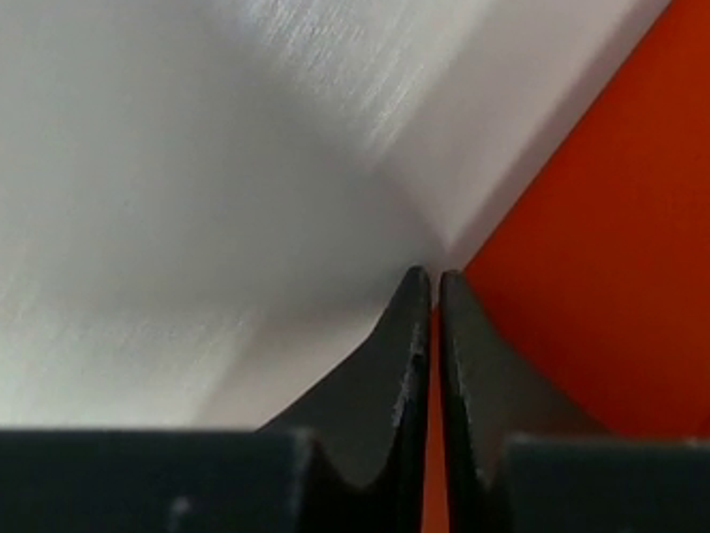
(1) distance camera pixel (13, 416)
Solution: 0.126 metres
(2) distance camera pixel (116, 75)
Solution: 0.101 metres
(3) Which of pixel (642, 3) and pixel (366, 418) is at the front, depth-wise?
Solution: pixel (366, 418)
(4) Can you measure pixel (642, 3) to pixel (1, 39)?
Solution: 0.095 metres
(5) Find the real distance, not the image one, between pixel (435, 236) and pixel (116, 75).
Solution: 0.061 metres
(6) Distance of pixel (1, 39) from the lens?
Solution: 0.093 metres
